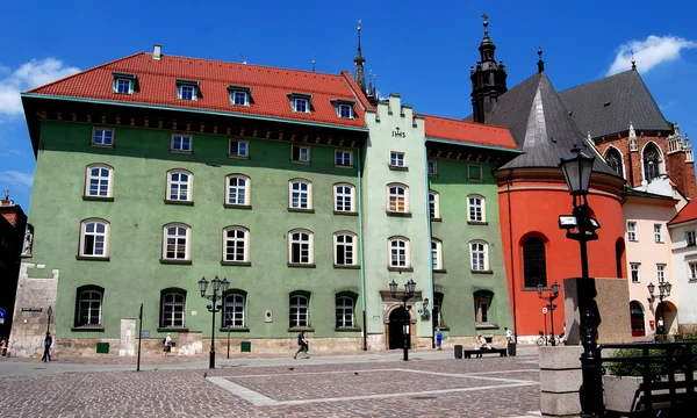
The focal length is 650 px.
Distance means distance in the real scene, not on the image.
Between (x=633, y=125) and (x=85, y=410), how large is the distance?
65959 mm

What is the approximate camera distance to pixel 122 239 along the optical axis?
34656 millimetres

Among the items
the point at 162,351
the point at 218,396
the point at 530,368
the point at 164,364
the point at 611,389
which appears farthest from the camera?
the point at 162,351

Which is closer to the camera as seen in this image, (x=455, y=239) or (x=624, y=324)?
(x=624, y=324)

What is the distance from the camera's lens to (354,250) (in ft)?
129

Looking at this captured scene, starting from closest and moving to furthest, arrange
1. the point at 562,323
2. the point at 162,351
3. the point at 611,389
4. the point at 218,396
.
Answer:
the point at 611,389 → the point at 218,396 → the point at 162,351 → the point at 562,323

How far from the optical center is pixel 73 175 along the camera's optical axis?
113 ft

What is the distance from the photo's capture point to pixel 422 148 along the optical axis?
4156cm

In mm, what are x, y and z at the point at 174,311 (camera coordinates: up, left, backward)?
(-5577, 9421, -35062)

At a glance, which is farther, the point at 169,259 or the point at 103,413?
the point at 169,259

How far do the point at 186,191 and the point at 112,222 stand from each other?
14.2 feet

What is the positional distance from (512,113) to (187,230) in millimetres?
27767

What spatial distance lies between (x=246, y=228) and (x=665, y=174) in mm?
44735

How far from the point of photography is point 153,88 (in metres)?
37.4

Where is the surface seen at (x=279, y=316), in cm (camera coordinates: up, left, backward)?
(-611, 393, -3675)

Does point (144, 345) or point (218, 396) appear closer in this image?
point (218, 396)

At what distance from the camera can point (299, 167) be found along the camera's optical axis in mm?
39062

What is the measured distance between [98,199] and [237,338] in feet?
34.8

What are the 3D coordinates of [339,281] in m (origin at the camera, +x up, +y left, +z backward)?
(-4.31, 0.52, -38.41)

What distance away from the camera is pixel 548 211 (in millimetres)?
42781

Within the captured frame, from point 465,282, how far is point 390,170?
344 inches

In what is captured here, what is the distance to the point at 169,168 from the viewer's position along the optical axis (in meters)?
36.3

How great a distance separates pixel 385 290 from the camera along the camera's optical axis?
3884 cm
